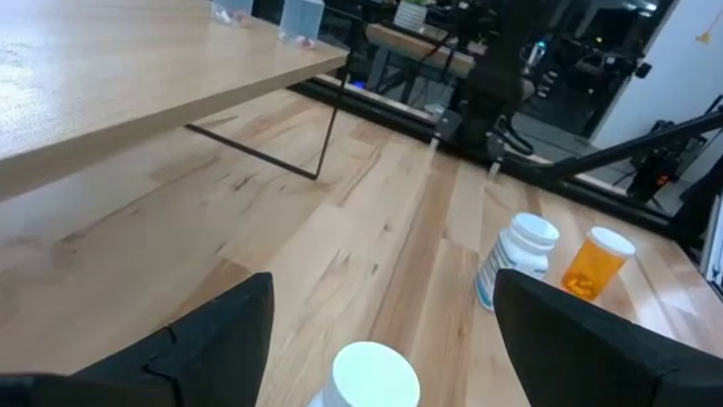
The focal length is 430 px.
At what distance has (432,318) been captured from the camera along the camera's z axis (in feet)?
1.172

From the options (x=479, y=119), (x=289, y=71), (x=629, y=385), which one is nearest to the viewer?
(x=629, y=385)

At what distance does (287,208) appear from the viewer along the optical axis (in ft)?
1.425

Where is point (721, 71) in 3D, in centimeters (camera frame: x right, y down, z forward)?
(275.2, -101.2, 341.3)

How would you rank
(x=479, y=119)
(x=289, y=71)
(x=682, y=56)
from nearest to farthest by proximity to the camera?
(x=289, y=71) < (x=479, y=119) < (x=682, y=56)

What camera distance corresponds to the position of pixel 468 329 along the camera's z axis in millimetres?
359

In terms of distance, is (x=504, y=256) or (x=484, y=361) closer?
(x=484, y=361)

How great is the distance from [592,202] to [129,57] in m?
0.707

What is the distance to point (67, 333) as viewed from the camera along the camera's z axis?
0.795ft

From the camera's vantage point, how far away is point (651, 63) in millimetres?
3551

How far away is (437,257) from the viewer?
44.1 centimetres

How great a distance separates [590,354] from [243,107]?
631mm

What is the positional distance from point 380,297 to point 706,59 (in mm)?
4214

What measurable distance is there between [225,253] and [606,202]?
63.5cm

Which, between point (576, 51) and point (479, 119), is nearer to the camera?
point (479, 119)

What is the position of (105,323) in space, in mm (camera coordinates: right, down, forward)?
(-158, 74, 256)

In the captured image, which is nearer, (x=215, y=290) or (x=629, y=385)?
(x=629, y=385)

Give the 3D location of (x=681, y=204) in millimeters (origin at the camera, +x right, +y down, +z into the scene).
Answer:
(553, 2, 761)

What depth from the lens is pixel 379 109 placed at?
2.568 ft

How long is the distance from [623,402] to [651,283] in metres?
0.583

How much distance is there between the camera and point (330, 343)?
0.978 ft

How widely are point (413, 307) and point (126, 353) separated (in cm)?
31.5

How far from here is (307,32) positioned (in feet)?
1.243
